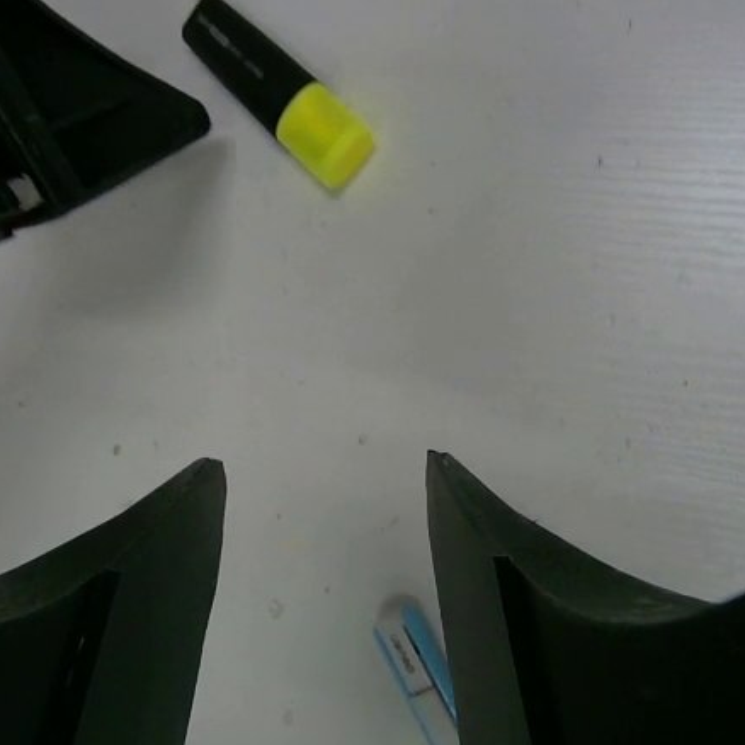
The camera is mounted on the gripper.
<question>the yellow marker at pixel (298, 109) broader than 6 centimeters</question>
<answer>no</answer>
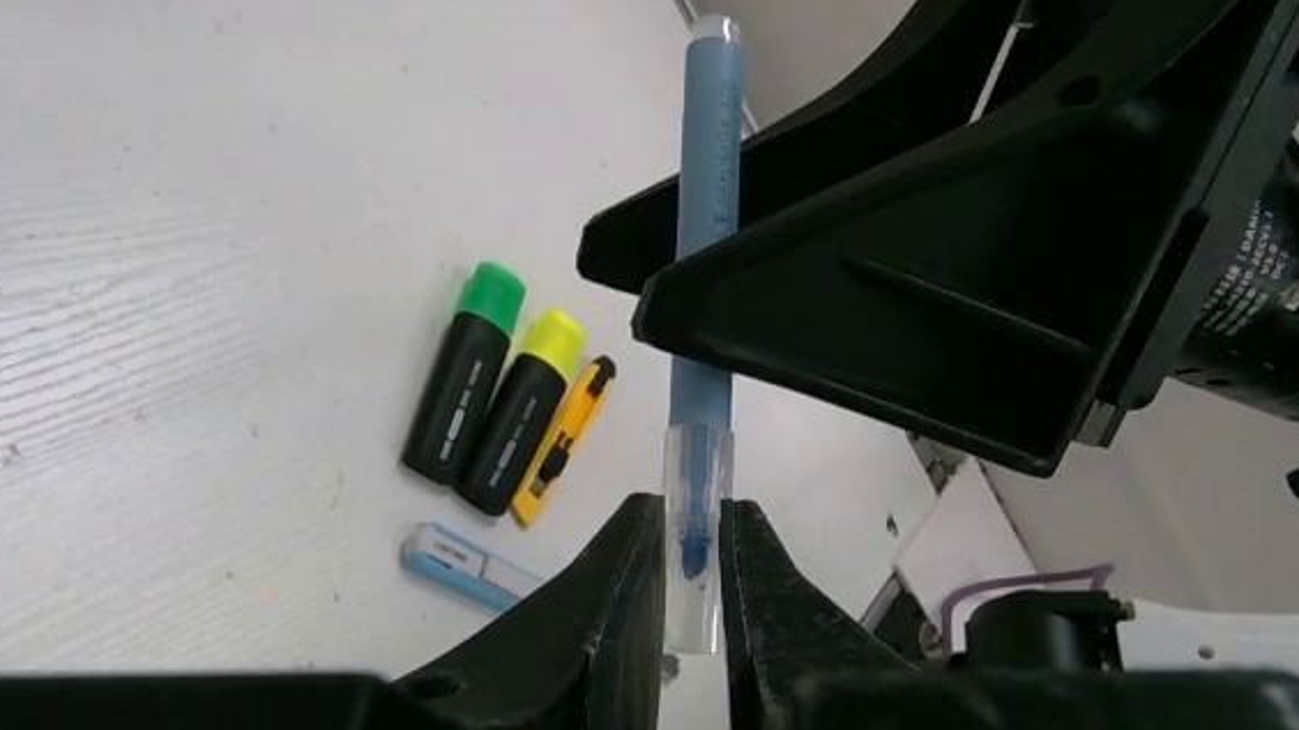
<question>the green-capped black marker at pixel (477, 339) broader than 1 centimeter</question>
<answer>yes</answer>
